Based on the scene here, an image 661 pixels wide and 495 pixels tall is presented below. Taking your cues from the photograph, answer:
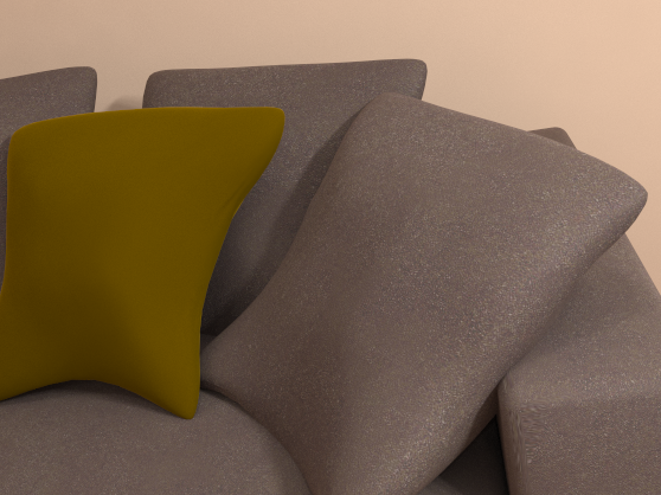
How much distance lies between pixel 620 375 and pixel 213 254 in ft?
2.57

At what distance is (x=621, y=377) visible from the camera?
1314 mm

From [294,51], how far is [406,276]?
1310 mm

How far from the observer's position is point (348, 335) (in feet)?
4.86

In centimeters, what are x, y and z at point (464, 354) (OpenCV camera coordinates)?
(17, 14, 136)

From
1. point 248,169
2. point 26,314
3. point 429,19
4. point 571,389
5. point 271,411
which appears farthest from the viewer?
point 429,19

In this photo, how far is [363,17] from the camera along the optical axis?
2587 millimetres

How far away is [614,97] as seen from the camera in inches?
103

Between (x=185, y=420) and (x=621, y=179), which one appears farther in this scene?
(x=185, y=420)

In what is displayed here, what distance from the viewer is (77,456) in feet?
5.73

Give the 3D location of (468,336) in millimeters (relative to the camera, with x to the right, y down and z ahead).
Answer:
(178, 115, 1358)

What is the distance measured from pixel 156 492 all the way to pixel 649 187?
162 cm

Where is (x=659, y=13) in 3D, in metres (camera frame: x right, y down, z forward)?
(0.80, -0.57, 2.54)

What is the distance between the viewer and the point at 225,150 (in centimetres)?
181

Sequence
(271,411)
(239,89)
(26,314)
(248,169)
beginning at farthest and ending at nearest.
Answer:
1. (239,89)
2. (26,314)
3. (248,169)
4. (271,411)

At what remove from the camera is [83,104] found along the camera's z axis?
7.38ft

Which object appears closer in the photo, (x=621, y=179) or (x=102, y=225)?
(x=621, y=179)

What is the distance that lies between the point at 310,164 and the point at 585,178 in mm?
686

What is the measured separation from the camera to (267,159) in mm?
1819

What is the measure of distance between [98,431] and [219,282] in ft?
1.25

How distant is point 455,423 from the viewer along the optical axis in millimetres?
1373

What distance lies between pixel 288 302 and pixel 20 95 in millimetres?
906

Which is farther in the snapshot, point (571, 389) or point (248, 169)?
point (248, 169)
